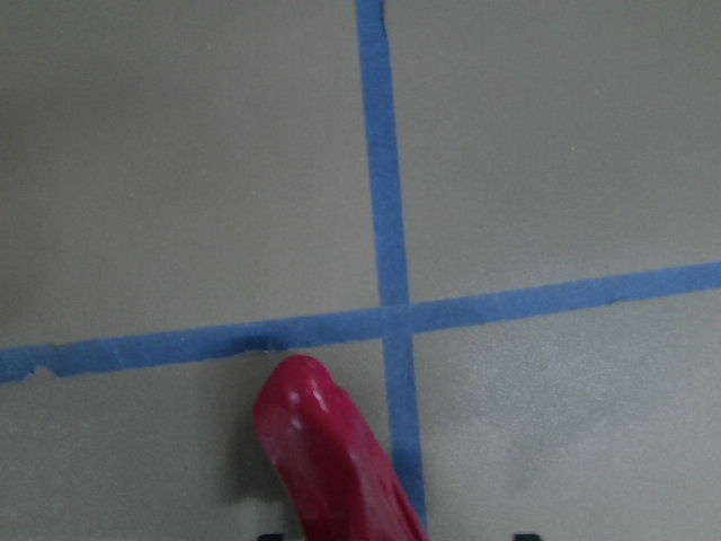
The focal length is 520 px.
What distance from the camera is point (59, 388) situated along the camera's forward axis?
146 millimetres

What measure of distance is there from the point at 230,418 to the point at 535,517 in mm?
110

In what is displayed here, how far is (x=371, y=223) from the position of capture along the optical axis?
0.538ft

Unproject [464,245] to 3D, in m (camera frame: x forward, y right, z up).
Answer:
(0.171, 0.034, 0.009)

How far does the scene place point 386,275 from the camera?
0.544 feet

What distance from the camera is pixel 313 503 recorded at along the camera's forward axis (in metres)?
0.142

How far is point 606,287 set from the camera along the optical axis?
183 millimetres

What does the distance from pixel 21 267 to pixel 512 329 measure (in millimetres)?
149

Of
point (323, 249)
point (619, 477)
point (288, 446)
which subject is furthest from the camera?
point (619, 477)

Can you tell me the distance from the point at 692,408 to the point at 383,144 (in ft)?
0.489

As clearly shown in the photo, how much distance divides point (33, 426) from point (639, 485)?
200 mm

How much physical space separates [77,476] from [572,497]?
0.525ft

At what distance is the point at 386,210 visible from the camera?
0.165m

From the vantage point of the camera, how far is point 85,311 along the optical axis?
147 mm

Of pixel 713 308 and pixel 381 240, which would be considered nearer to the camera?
pixel 381 240

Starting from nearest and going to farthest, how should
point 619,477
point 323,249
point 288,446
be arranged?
point 288,446 < point 323,249 < point 619,477

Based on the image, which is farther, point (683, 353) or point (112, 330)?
point (683, 353)

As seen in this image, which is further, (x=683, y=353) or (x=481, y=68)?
(x=683, y=353)

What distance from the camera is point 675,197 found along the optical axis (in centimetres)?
18.8

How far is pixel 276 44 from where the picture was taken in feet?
0.511

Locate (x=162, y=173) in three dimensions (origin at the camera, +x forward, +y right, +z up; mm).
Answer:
(150, -57, 29)

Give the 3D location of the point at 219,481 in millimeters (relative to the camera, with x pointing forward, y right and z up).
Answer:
(157, -42, -63)

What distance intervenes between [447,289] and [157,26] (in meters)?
0.117
